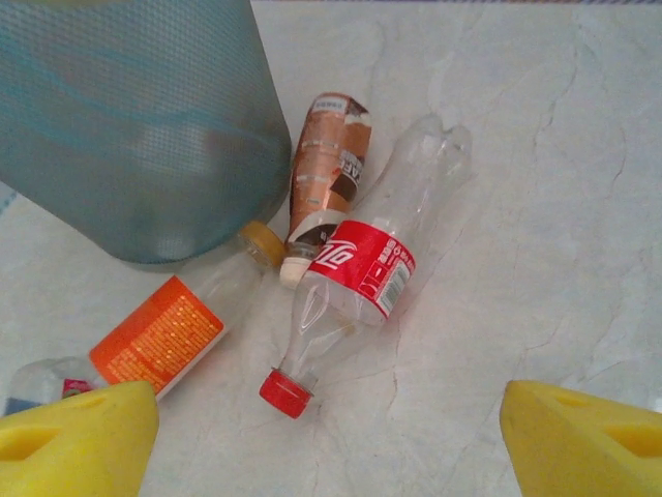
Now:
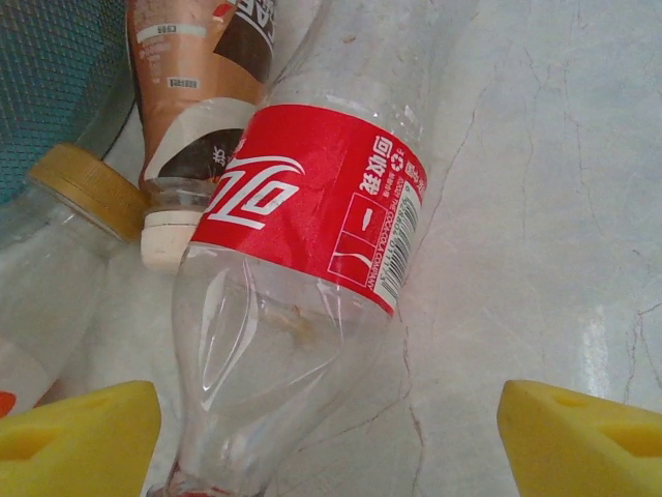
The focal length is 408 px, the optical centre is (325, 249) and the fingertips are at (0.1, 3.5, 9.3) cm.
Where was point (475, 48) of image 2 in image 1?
[471, 194]
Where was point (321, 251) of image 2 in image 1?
[357, 281]
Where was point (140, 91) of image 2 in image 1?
[292, 201]
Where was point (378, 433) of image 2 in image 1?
[375, 381]
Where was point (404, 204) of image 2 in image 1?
[398, 269]
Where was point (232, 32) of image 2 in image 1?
[339, 181]
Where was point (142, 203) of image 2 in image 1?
[283, 251]
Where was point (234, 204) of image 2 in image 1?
[327, 258]
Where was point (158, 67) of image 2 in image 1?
[303, 193]
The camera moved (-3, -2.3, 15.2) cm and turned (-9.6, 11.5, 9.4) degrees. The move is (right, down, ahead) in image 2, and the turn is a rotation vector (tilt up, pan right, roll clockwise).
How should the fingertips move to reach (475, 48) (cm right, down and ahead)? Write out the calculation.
Match in image 1: (471, 194)
Lens distortion: small
Corrected for the turn = (471, 194) rotated by (9.6, -11.5, -9.4) degrees = (372, 110)
Parallax in x = 372 - 475 = -103 px
Pixels from centre = 372 - 325 = 47 px
Depth = (focal length × move right - pixels from centre × move ahead) / parallax = (408 × (-3) - 47 × 15.2) / (-103) = (-1224 - 714.4) / (-103) = -1938.4 / (-103) = 18.8 cm
Right of the camera ≈ 7.0 cm
Down from the camera ≈ -9.5 cm
From the fingertips = (right, down, depth) - fingertips = (7.0, -9.5, 18.8) - (0.1, 3.5, 9.3) = (6.9, -13.0, 9.5) cm
Would closing now pinch that exact spot? no
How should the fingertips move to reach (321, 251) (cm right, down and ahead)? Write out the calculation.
Match in image 1: (357, 281)
Lens distortion: small
Corrected for the turn = (357, 281) rotated by (9.6, -11.5, -9.4) degrees = (274, 214)
Parallax in x = 274 - 321 = -47 px
Pixels from centre = 274 - 325 = -51 px
Depth = (focal length × move right - pixels from centre × move ahead) / parallax = (408 × (-3) - (-51) × 15.2) / (-47) = (-1224 - (-775.2)) / (-47) = -448.8 / (-47) = 9.5 cm
Right of the camera = (x - centre x) × depth / focal length = (321 - 325) × 9.5 / 408 = -0.1 cm
Down from the camera = (y - centre y) × depth / focal length = (251 - 249) × 9.5 / 408 = 0.0 cm
From the fingertips = (right, down, depth) - fingertips = (-0.1, 0.0, 9.5) - (0.1, 3.5, 9.3) = (-0.2, -3.5, 0.2) cm
Would closing now pinch that exact spot? no
